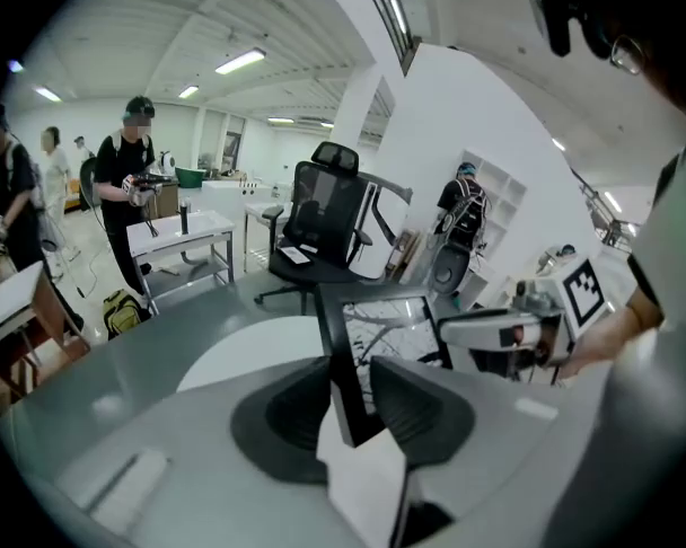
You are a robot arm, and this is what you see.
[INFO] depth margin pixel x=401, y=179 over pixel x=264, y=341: 182 cm
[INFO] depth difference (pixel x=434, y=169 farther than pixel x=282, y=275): 98 cm
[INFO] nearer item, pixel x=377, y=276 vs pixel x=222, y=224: Pixel x=222, y=224
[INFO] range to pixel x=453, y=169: 178 cm
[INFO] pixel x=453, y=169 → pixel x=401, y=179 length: 73 cm
